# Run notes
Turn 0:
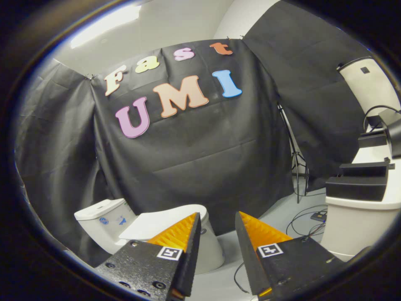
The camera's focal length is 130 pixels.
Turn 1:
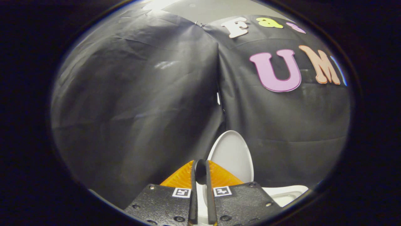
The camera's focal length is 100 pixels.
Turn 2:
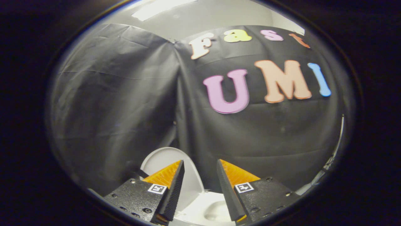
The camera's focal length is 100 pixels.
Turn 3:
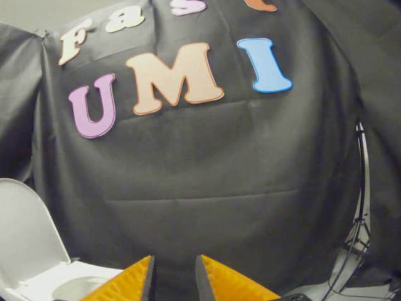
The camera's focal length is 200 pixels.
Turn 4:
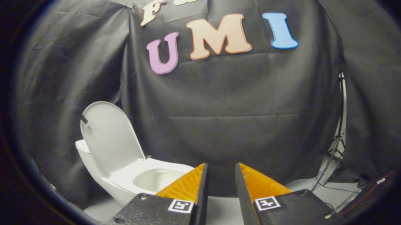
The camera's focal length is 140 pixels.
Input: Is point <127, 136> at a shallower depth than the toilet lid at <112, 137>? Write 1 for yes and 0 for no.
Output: 0
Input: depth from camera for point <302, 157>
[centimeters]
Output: 63.3
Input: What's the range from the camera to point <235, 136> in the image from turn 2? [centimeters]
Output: 61.0
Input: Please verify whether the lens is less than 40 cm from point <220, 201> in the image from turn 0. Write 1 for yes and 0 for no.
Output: 0
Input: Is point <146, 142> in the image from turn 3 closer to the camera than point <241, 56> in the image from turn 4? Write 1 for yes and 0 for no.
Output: 0
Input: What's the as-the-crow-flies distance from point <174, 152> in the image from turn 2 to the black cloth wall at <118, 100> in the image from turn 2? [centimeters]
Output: 46.0
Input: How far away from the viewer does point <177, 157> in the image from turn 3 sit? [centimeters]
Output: 75.1
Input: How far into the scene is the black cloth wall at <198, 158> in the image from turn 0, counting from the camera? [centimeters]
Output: 89.2
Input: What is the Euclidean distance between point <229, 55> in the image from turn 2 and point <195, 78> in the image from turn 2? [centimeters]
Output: 35.8
